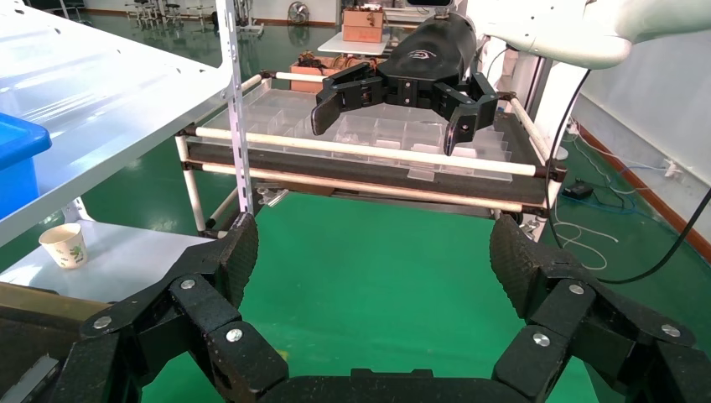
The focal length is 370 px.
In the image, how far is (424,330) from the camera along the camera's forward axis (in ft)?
1.874

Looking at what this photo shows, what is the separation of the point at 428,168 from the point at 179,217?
162.5 centimetres

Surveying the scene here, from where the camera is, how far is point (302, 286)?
63.2 cm

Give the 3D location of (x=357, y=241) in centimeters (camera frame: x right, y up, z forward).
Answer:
(0.2, -7.1, 73.9)

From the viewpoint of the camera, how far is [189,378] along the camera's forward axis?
0.483 metres

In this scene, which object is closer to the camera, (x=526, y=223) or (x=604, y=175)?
(x=526, y=223)

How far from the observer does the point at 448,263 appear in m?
0.702

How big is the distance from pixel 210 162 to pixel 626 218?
2.374 m

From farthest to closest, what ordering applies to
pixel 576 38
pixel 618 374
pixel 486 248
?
pixel 486 248, pixel 576 38, pixel 618 374

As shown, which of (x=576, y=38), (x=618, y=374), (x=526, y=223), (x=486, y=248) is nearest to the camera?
(x=618, y=374)

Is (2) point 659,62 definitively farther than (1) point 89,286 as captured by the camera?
Yes

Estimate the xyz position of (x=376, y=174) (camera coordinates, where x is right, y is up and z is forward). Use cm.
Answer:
(5.5, 8.9, 103.1)

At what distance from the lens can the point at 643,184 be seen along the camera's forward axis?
2417 mm

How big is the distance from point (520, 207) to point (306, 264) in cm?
60.9

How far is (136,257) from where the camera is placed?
2.744 ft

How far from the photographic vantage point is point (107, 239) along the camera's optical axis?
88.0 centimetres

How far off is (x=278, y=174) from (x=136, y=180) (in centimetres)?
180.2

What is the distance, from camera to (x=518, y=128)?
1.248 metres

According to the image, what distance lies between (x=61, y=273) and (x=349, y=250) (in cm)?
62.6

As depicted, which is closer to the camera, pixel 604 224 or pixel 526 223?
pixel 526 223

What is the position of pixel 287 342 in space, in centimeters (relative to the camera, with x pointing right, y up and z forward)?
(-10.3, -20.2, 54.0)

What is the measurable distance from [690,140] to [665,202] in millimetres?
381

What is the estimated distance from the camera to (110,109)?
497 mm
